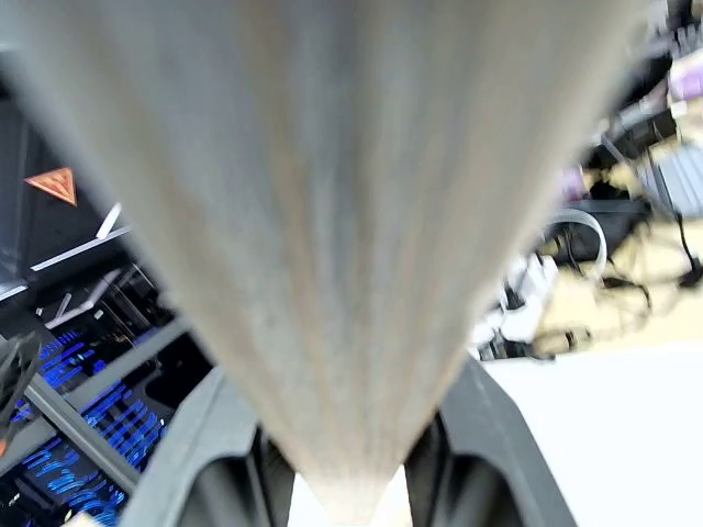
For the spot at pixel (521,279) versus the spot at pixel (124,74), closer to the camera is the spot at pixel (124,74).
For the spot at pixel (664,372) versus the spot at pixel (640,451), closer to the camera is the spot at pixel (640,451).
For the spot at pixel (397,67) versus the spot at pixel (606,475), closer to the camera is the spot at pixel (397,67).
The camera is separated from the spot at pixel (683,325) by 15.0 in.
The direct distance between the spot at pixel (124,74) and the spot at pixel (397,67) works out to 1.2 in.
